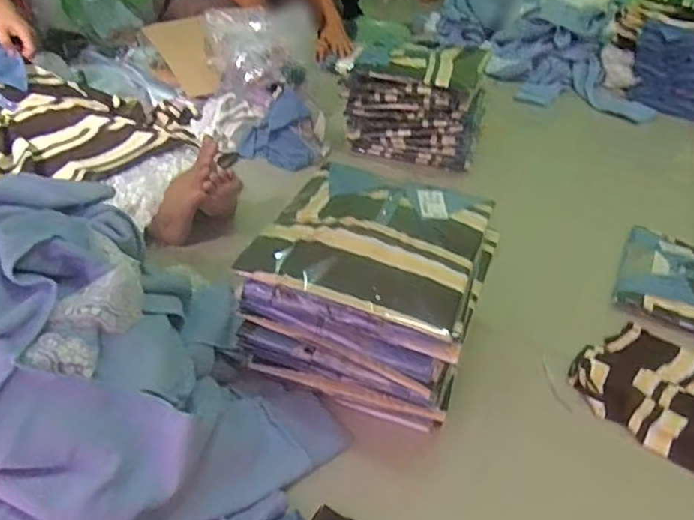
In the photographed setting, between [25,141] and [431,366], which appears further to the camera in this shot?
[25,141]

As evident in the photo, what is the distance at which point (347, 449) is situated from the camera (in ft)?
2.282

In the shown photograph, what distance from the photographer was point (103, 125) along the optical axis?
1.139 meters

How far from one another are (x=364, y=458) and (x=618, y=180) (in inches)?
36.76

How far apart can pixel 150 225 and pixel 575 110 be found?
4.003 feet

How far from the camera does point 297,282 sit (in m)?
0.651

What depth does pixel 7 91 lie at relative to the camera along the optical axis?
1150 mm

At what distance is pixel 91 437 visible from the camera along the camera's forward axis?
0.514m

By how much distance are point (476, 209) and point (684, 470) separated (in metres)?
0.421

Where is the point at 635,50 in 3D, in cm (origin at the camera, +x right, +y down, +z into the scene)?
(83.7, -60.8, 158.0)

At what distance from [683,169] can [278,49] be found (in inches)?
39.98

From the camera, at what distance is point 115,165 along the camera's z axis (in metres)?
1.064

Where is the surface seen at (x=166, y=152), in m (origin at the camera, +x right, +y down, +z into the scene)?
(-0.332, -0.200, 1.065)

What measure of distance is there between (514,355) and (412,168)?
60.3 centimetres

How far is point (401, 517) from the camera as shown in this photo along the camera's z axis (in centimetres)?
64.2

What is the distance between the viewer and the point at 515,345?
82.9 centimetres

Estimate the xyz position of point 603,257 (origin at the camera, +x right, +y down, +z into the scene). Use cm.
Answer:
(46.5, -0.5, 99.0)

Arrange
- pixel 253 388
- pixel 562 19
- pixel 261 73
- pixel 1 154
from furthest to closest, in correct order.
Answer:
1. pixel 562 19
2. pixel 261 73
3. pixel 1 154
4. pixel 253 388

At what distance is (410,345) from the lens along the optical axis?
2.090 feet

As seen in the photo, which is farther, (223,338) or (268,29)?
(268,29)

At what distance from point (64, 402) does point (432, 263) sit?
404mm

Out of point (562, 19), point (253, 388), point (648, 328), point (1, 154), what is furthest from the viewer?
point (562, 19)
